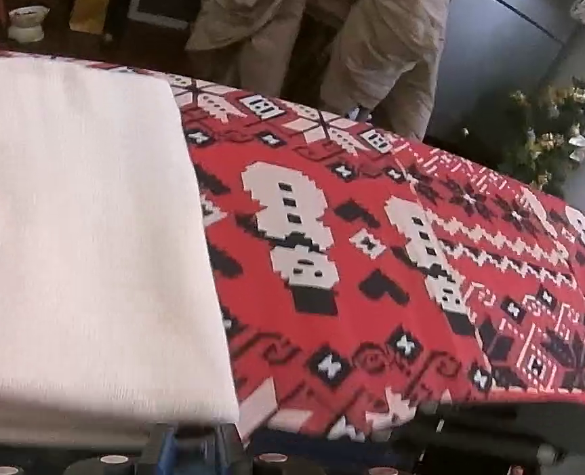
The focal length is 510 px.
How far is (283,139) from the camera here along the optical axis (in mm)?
448

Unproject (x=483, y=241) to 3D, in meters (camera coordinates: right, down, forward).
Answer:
(0.193, -0.001, 0.483)

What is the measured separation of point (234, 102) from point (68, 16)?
53.18 inches

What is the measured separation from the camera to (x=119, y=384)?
158 mm

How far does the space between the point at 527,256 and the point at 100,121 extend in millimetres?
446

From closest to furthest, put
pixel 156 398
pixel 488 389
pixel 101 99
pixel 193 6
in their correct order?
1. pixel 156 398
2. pixel 101 99
3. pixel 488 389
4. pixel 193 6

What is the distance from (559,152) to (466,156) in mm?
385

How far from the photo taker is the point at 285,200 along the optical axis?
1.255ft

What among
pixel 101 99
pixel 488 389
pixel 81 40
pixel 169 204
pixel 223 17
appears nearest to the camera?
pixel 169 204

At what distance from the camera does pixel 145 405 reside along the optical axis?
6.24 inches

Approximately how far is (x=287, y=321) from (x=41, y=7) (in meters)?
1.544

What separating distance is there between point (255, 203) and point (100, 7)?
4.619ft

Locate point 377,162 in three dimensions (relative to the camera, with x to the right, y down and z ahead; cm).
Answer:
(8.4, -7.4, 49.0)

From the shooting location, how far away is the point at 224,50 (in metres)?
1.182

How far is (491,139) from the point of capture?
1686 millimetres

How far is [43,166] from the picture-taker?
0.670 feet

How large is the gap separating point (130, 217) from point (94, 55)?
143.0 centimetres

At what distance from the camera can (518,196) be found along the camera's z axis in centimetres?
60.8

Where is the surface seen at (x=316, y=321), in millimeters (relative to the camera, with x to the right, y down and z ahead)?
(15, 51, 309)

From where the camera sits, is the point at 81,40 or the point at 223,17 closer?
the point at 223,17

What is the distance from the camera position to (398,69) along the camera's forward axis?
3.575ft

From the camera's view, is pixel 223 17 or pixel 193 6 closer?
pixel 223 17

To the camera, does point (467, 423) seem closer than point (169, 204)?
Yes
